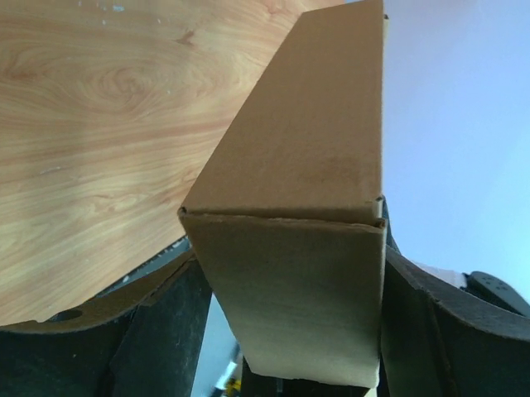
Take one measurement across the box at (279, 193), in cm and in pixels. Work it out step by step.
Real span ~ 4.7 cm
Endpoints: (189, 193), (382, 194)
Span in the image = sqrt((382 - 189)**2 + (194 - 193)**2) = 193 px
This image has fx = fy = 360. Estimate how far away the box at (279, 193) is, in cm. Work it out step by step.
Distance from the camera = focal length * real span / span in the image = 360 * 4.7 / 193 = 8.8 cm
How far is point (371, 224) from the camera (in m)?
0.081
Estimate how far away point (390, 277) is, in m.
0.111
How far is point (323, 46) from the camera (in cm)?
15.1
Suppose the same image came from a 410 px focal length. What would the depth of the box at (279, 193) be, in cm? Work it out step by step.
Distance from the camera = focal length * real span / span in the image = 410 * 4.7 / 193 = 10.0 cm
